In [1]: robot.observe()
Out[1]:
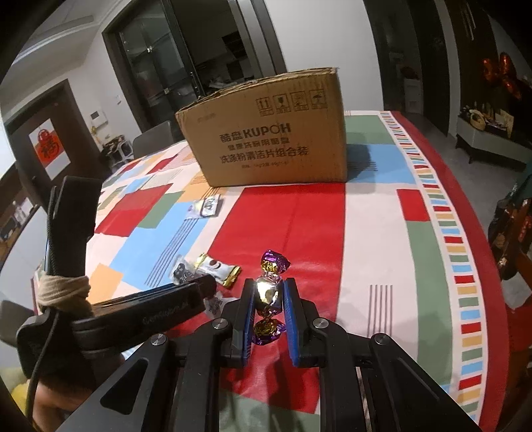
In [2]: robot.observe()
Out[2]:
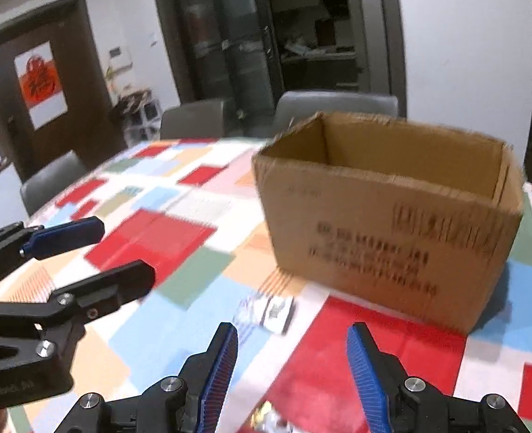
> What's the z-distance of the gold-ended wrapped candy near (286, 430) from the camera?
18.4 cm.
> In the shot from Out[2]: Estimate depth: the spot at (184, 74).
192.4 cm.
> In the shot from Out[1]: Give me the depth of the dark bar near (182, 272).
21.1 cm.
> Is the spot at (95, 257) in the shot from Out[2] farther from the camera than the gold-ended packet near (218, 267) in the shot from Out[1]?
Yes.
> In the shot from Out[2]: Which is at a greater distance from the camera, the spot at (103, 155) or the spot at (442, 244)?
The spot at (103, 155).
